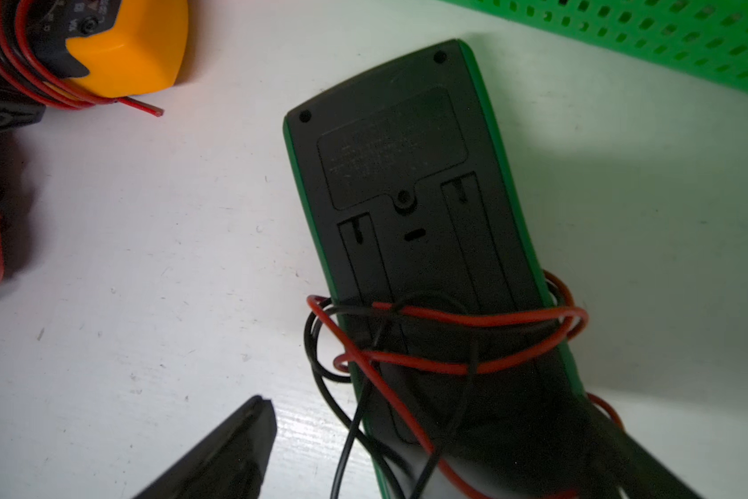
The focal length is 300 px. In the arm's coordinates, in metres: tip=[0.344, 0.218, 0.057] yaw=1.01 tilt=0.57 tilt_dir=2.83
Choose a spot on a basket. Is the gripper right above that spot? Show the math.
Basket: pixel (678, 34)
Going straight down, the gripper lands at: (421, 394)
Gap right in the picture ≈ 0.096 m
Gap up in the picture ≈ 0.126 m
Picture right, in the arm's axes = (cos(yaw), sin(yaw)) = (cos(1.01), sin(1.01)) = (0.532, 0.847)
Picture up, in the arm's axes = (-sin(yaw), cos(yaw)) = (-0.847, 0.532)
Move = gap right × picture right + gap up × picture up = 0.096 × (0.532, 0.847) + 0.126 × (-0.847, 0.532) = (-0.056, 0.148) m
Target = tip + move = (0.344, 0.218) + (-0.056, 0.148) = (0.288, 0.366) m
Length of the move = √((-0.056)² + 0.148²) = 0.158 m
Lined up (within 0.02 m)? 0.158 ≥ 0.02, so no
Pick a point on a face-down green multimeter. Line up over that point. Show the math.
Face-down green multimeter: pixel (415, 216)
Going straight down, the gripper lands at: (421, 394)
Gap right in the picture ≈ -0.004 m
Gap up in the picture ≈ 0.061 m
Picture right, in the arm's axes = (cos(yaw), sin(yaw)) = (cos(1.01), sin(1.01)) = (0.532, 0.847)
Picture up, in the arm's axes = (-sin(yaw), cos(yaw)) = (-0.847, 0.532)
Move = gap right × picture right + gap up × picture up = -0.004 × (0.532, 0.847) + 0.061 × (-0.847, 0.532) = (-0.054, 0.029) m
Target = tip + move = (0.344, 0.218) + (-0.054, 0.029) = (0.290, 0.247) m
Length of the move = √((-0.054)² + 0.029²) = 0.061 m
Already lined up (within 0.02 m)? 0.061 ≥ 0.02, so no
